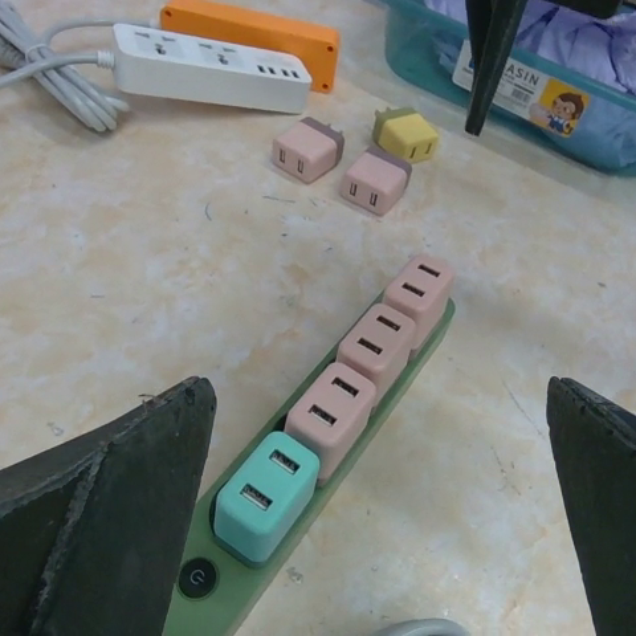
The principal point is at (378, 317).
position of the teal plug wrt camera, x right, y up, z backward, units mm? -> (-44, -69, -220)
